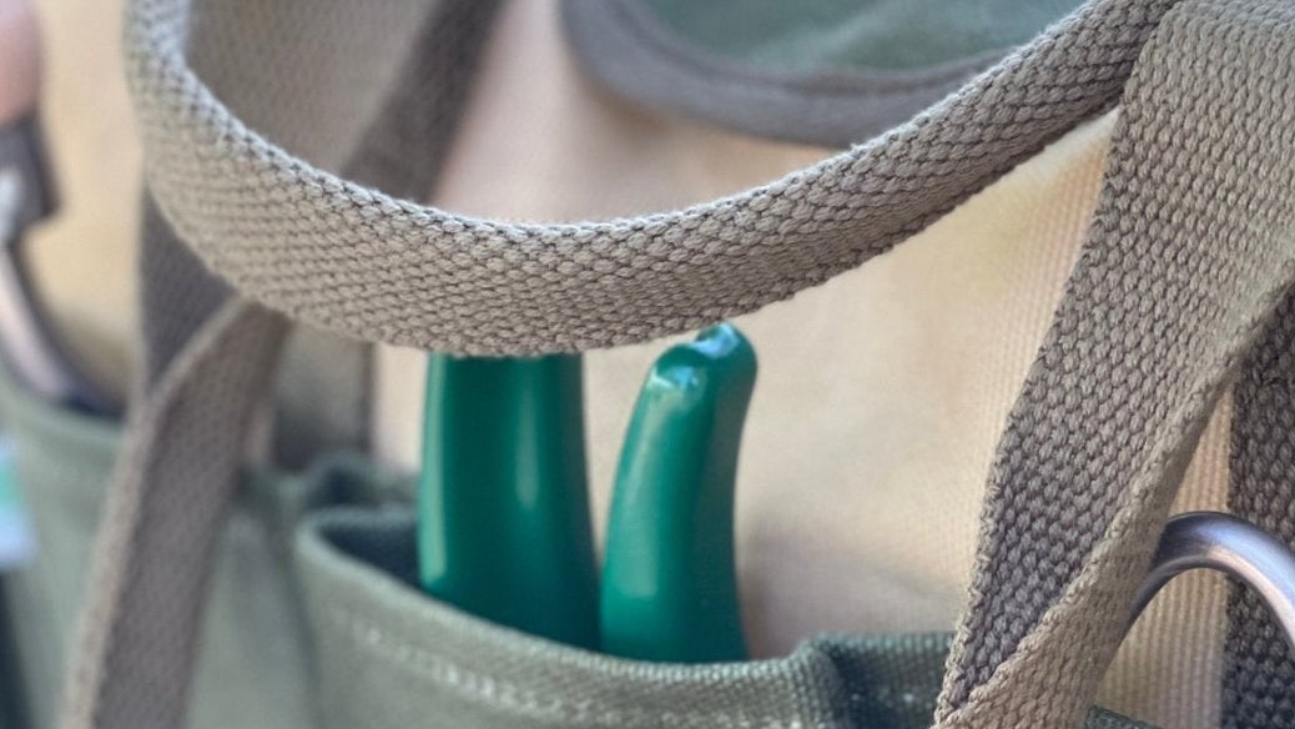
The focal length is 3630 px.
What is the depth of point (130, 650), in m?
0.587
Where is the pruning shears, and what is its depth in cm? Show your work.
Position in the image: (547, 502)
Edges: (421, 471), (734, 528)
Span in pixels = sqrt((734 - 421)**2 + (528 - 471)**2) = 318 px
Real span ~ 4.8 cm
Depth = focal length * real span / span in pixels = 3630 * 4.8 / 318 = 54.8 cm
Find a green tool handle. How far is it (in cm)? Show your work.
Position in the image: (680, 507)
Edges: (661, 658), (710, 326)
Span in pixels = sqrt((710 - 661)**2 + (658 - 326)**2) = 336 px
Real span ~ 4.9 cm
Depth = focal length * real span / span in pixels = 3630 * 4.9 / 336 = 52.9 cm
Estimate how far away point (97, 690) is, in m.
0.586
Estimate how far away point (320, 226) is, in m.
0.506
